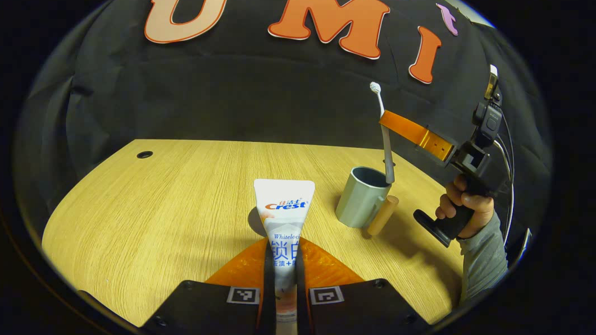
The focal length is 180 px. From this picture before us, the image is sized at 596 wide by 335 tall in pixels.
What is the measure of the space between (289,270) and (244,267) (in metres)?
0.03

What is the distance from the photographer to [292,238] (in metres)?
0.11

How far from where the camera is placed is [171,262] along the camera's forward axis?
17.3cm

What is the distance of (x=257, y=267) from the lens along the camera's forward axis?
0.289 ft

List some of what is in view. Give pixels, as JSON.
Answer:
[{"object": "table", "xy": [147, 220]}, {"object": "toothbrush", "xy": [386, 142]}, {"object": "toothpaste tube", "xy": [283, 220]}]

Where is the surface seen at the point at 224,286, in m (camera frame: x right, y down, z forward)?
(-0.033, 0.066, 0.062)

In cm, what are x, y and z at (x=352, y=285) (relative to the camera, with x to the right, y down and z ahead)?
(2.8, 6.5, 6.5)

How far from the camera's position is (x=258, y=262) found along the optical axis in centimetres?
9.4

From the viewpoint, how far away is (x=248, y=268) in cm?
8.6

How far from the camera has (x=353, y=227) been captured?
32.1 cm

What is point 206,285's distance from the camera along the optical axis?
5.8 cm

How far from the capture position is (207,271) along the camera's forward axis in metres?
0.18
